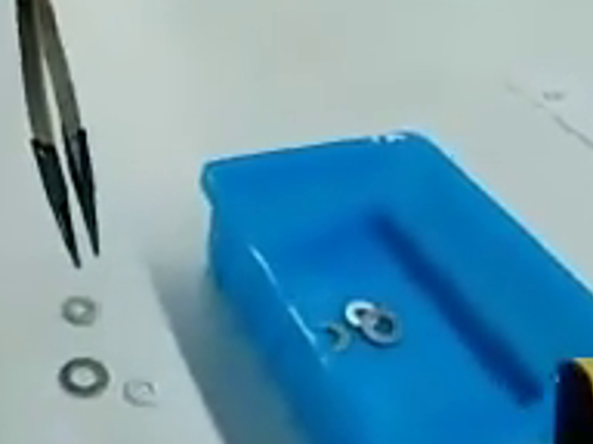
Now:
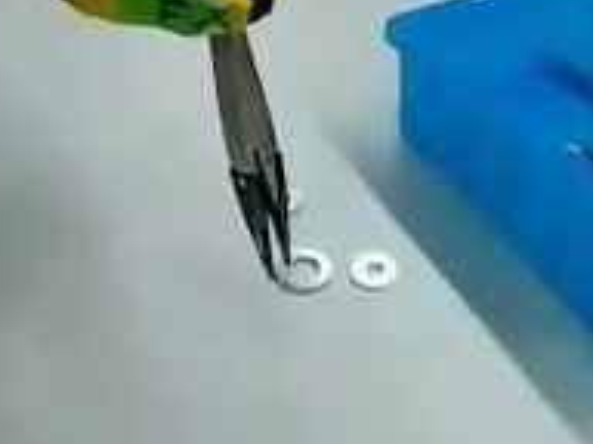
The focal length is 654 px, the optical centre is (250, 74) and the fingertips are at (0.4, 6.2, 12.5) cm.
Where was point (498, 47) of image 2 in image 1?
[313, 203]
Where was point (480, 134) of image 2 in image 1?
[266, 289]
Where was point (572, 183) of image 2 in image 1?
[333, 353]
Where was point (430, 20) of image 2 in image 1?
[248, 171]
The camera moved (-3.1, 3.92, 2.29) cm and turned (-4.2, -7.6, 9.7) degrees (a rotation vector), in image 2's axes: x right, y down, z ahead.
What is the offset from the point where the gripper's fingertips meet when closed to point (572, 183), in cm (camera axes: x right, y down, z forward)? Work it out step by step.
In image 1: (333, 353)
Lens distortion: too large to triangulate
Depth ≈ 17.5 cm
Right of the camera ≈ 9.5 cm
Down from the camera ≈ 3.2 cm
From the fingertips = (right, down, depth) − fingertips = (9.5, 3.2, 17.5) − (0.4, 6.2, 12.5) = (9.1, -3.0, 5.0) cm
Would the fingertips close on that exact spot? no
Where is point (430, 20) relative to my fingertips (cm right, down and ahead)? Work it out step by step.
In image 1: (248, 171)
Lens distortion: small
Corrected for the turn = (248, 171) rotated by (4.2, 7.6, -9.7) degrees = (347, 115)
Shift in y = 115 − 20 = 95 px
Pixels from centre = 115 − 74 = 41 px
Depth = (focal length × move down − pixels from centre × move ahead) ÷ shift = (654 × 3.92 − 41 × 2.29) ÷ 95 = (2563.68 − 93.89) ÷ 95 = 2469.79 ÷ 95 = 26.0 cm
Right of the camera ≈ 7.4 cm
Down from the camera ≈ -2.2 cm
From the fingertips = (right, down, depth) − fingertips = (7.4, -2.2, 26.0) − (0.4, 6.2, 12.5) = (7.0, -8.4, 13.5) cm
Would the fingertips close on that exact spot? no
